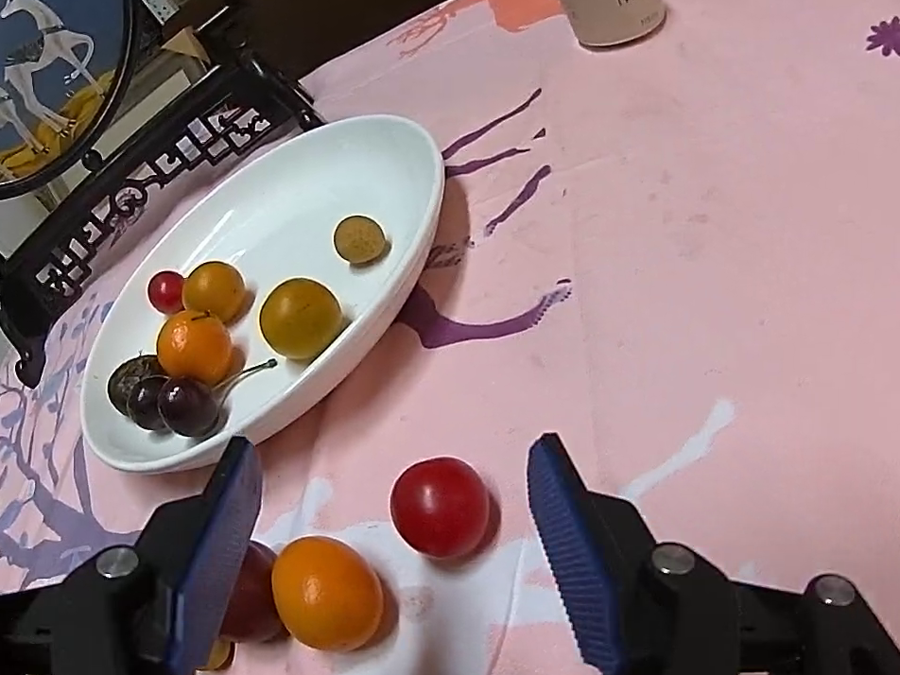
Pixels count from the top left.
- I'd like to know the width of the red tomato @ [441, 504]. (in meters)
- 0.030 m.
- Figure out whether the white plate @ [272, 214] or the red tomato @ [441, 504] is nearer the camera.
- The red tomato.
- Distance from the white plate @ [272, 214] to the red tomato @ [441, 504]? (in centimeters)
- 27.7 cm.
